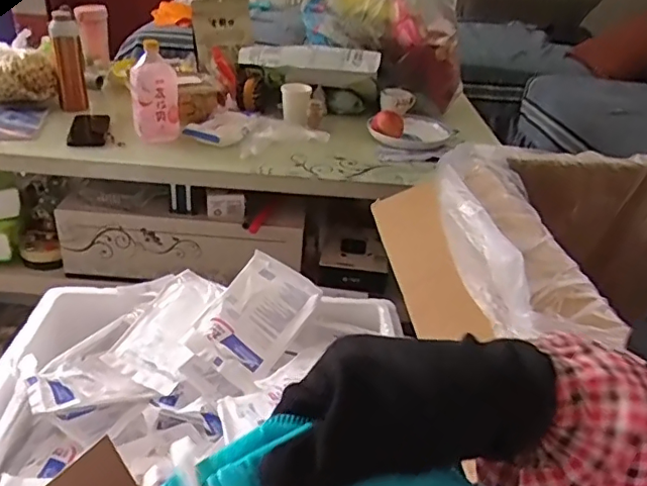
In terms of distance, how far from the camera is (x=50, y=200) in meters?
1.236

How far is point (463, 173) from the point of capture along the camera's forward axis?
0.869 m

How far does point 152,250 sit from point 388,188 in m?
0.518

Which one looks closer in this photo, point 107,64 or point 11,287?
point 11,287

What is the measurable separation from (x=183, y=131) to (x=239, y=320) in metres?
0.560

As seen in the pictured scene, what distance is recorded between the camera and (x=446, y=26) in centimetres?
134.7

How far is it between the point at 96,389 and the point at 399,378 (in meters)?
0.585

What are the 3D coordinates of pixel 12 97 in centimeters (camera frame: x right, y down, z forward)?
(-69.4, -32.4, 124.0)

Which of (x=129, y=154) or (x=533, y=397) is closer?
(x=533, y=397)

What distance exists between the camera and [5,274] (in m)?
1.260

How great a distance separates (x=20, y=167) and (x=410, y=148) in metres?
0.822

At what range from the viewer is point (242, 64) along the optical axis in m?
1.378

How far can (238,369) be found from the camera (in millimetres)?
748

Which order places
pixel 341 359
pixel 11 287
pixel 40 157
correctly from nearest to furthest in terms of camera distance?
pixel 341 359
pixel 40 157
pixel 11 287

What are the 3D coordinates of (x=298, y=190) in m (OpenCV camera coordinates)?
(-0.052, -0.107, 1.145)

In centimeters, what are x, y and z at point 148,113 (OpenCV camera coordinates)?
(-35.3, -26.1, 112.7)

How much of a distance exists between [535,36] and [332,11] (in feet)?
3.674

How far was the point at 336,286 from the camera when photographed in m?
1.250

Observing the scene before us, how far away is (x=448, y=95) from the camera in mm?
1411

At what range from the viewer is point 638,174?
0.928 m

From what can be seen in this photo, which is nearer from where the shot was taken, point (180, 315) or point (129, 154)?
point (180, 315)

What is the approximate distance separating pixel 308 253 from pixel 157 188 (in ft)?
1.194

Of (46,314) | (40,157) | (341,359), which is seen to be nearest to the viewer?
(341,359)
